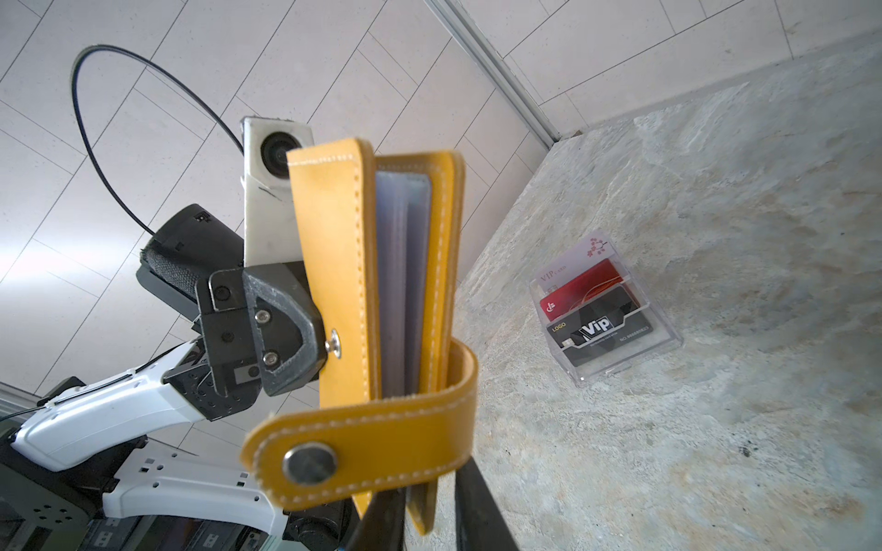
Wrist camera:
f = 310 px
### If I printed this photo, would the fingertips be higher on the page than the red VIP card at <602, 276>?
No

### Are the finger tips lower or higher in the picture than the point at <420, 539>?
Higher

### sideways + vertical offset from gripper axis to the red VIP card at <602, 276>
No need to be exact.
Right 19 centimetres and down 4 centimetres

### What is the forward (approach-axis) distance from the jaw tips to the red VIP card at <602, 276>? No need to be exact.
24 centimetres

